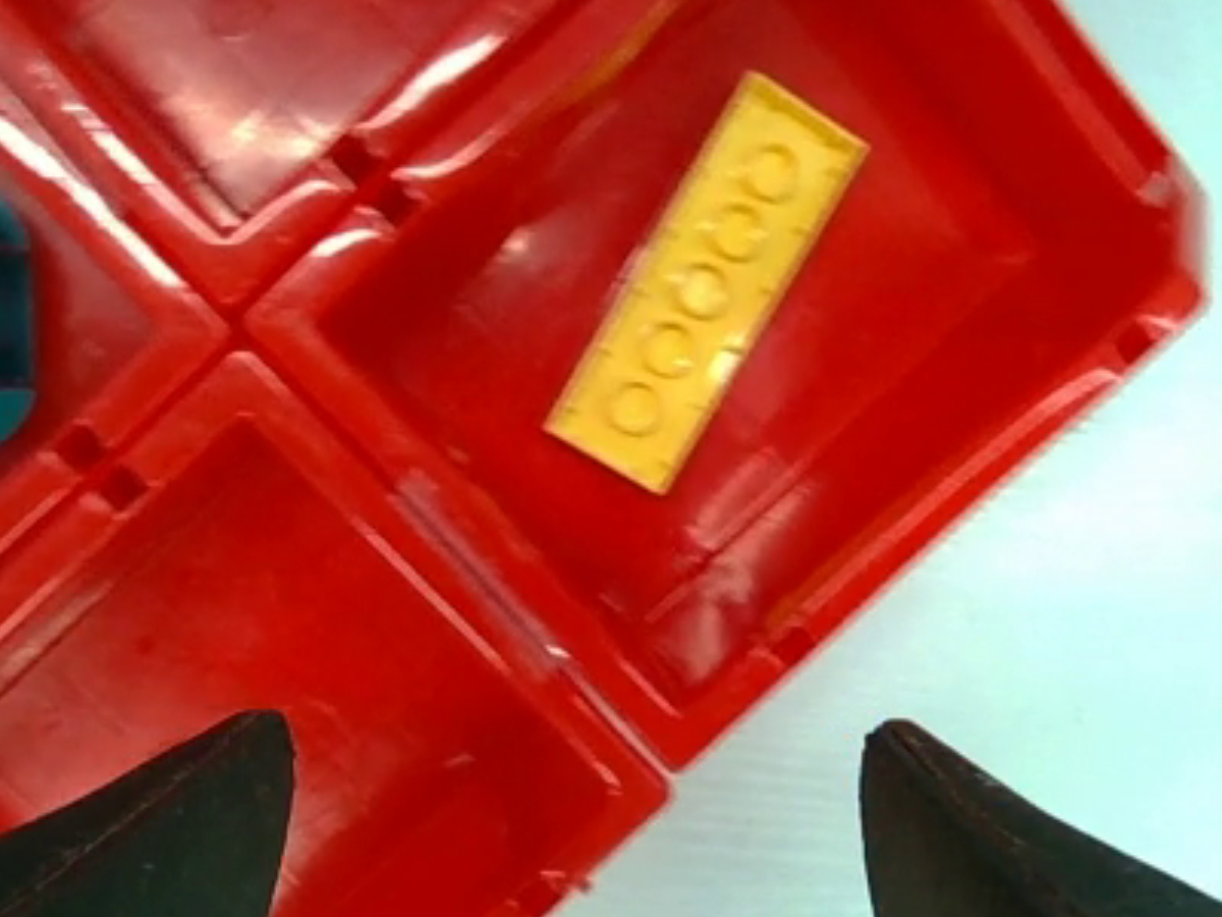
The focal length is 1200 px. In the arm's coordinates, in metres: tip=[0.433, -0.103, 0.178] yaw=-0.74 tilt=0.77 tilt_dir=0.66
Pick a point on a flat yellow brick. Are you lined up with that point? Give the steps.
Flat yellow brick: at (707, 282)
Spot straight below the gripper: (517, 643)
Offset right in the picture: about 0.050 m
Offset up in the picture: about 0.076 m
Picture right, in the arm's axes = (cos(yaw), sin(yaw)) = (cos(-0.74), sin(-0.74)) = (0.738, -0.674)
Picture up, in the arm's axes = (-sin(yaw), cos(yaw)) = (0.674, 0.738)
Move = offset right * picture right + offset up * picture up = 0.050 * (0.738, -0.674) + 0.076 * (0.674, 0.738) = (0.088, 0.022) m
Goal = tip + move = (0.433, -0.103) + (0.088, 0.022) = (0.521, -0.081) m
Length of the move = sqrt(0.088^2 + 0.022^2) = 0.091 m
Lined up (within 0.02 m)? 0.091 >= 0.02, so no
